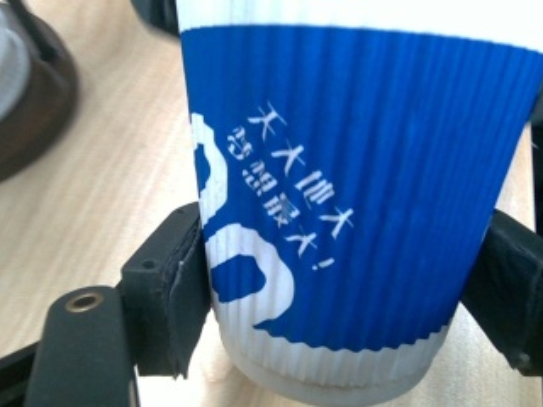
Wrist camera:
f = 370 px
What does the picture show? A black gripper holding a blue and white paper cup with Chinese text over a light wooden surface.
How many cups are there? One cup
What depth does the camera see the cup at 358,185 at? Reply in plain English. The cup at 358,185 sits about 5 cm away.
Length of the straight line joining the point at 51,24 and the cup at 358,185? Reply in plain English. Somewhere around 22 cm.
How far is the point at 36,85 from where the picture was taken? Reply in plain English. It's 17 cm away.
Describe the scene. A blue and white ribbed paper cup with white Chinese writing is held between the black jaws of a gripper. Beneath it is a light wood-grain surface. A blurry dark brown and grey object sits at the upper left.
